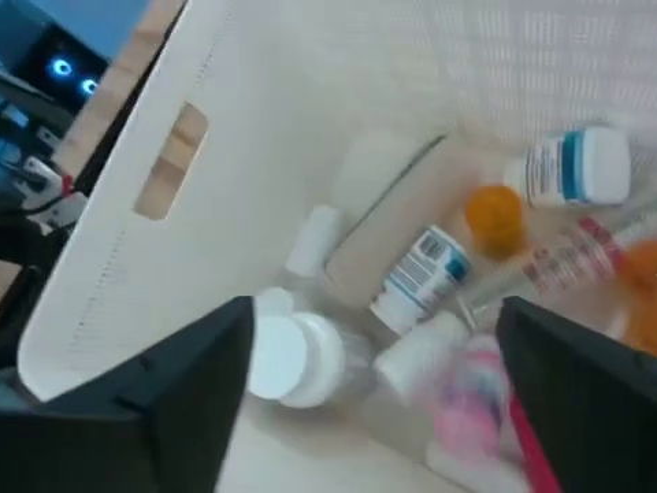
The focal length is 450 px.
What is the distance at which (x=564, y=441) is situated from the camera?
3.15 inches

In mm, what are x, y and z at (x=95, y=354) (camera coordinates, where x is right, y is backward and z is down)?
(-145, -282, 67)

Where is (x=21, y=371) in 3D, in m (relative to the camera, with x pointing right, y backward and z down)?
(-0.165, -0.243, 0.067)

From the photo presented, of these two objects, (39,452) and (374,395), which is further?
(374,395)

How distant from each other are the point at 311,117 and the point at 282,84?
0.044 metres

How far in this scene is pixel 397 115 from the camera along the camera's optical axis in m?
0.371

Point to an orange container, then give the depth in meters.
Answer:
(494,218), 0.321 meters

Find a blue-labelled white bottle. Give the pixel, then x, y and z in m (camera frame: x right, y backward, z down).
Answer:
(422,274), at (0.072, -0.337, 0.021)

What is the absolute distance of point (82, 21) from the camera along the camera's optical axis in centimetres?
214.8

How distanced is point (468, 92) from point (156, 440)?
12.05 inches

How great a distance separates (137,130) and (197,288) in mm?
126

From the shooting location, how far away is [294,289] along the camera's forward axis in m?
0.416

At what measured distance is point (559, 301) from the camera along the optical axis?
306 millimetres

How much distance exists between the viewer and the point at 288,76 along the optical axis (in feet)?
1.154

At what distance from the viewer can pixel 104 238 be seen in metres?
0.290

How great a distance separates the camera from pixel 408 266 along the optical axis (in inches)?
13.55

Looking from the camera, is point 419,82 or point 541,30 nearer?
point 541,30

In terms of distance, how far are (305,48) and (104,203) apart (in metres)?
0.186

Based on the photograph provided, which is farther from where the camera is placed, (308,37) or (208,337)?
(308,37)
